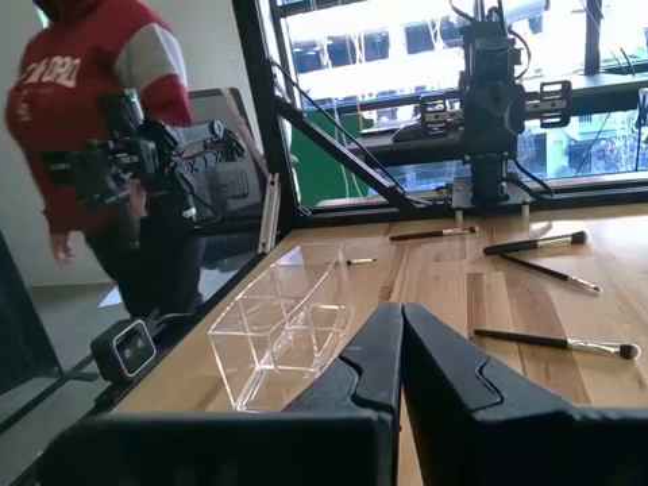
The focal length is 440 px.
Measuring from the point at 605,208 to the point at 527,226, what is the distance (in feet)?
0.450

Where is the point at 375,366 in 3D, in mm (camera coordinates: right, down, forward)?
(9, 20, 70)

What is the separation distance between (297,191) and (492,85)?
414mm

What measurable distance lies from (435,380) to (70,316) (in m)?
3.262

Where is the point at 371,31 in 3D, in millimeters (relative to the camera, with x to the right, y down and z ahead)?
(267, -1156, 2386)

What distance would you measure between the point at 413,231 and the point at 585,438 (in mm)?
689

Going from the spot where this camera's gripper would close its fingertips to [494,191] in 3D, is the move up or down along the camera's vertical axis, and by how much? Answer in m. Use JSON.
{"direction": "up", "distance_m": 0.106}

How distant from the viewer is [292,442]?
3.5 centimetres

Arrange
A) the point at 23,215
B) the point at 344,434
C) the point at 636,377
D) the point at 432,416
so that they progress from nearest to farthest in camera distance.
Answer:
the point at 344,434, the point at 432,416, the point at 636,377, the point at 23,215

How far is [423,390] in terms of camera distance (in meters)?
0.080

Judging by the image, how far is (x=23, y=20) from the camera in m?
2.372

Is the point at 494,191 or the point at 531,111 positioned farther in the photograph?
the point at 494,191

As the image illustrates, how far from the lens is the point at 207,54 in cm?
285.1

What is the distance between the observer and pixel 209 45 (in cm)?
283.0

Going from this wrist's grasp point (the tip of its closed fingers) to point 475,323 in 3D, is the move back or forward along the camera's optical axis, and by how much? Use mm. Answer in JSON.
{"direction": "forward", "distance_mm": 321}

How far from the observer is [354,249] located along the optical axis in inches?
27.05

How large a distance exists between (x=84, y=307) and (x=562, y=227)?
10.067ft

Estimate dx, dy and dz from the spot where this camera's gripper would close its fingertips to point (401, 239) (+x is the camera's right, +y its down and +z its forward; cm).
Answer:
(10.3, -2.5, 57.7)

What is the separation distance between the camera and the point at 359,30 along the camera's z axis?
2.390 m

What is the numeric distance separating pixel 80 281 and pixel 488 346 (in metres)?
3.238

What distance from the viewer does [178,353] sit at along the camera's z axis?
482 mm

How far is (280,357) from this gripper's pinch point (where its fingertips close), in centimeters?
34.8

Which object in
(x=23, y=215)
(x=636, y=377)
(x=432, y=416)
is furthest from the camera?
(x=23, y=215)

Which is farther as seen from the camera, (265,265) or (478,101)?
(265,265)

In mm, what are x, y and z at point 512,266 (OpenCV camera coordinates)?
(234, 29, 525)

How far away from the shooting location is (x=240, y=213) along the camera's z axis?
941 mm

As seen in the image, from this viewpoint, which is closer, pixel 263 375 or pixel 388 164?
pixel 263 375
